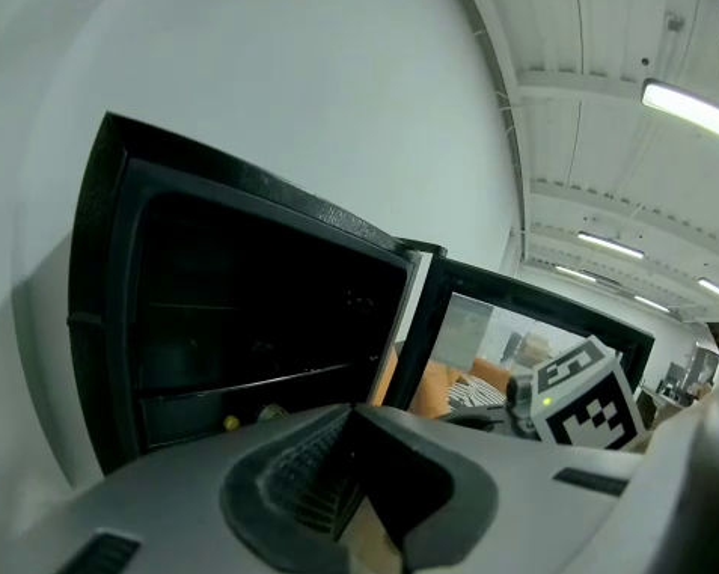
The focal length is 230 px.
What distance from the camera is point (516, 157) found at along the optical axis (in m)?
2.253

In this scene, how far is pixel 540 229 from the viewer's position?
3844 millimetres

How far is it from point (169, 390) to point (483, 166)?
2027 mm

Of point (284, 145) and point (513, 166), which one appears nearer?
point (284, 145)

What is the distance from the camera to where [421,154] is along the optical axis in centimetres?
88.2

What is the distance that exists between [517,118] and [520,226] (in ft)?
9.861

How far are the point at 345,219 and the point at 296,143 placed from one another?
0.415 meters

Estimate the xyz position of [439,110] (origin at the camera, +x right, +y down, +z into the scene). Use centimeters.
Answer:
(38.1, -82.4, 89.0)

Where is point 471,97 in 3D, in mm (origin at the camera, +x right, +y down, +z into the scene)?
(698, -1168, 1098)

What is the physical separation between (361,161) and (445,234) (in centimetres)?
82.2

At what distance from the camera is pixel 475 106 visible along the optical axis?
1.177 m

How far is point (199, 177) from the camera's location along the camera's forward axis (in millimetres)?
109

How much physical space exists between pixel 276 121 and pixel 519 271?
257.33 inches

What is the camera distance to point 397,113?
27.63 inches

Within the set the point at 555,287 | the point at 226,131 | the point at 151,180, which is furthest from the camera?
the point at 555,287

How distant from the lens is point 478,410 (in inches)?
7.88

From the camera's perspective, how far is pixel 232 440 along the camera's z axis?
0.194 feet

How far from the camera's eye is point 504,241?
3.059 m

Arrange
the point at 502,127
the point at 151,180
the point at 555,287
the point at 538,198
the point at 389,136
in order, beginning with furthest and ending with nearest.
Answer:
1. the point at 555,287
2. the point at 538,198
3. the point at 502,127
4. the point at 389,136
5. the point at 151,180

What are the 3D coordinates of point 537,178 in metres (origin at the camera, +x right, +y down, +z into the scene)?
(2.508, -1.528, 2.601)

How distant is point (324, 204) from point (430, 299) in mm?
203

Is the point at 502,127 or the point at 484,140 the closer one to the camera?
the point at 484,140

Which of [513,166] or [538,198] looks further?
[538,198]
